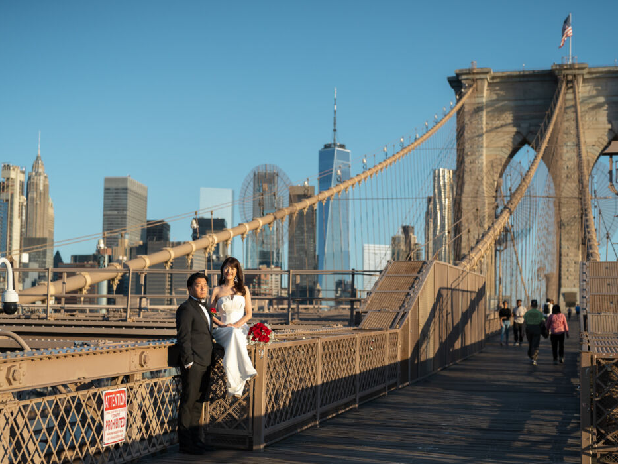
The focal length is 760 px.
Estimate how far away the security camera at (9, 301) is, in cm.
1025.0
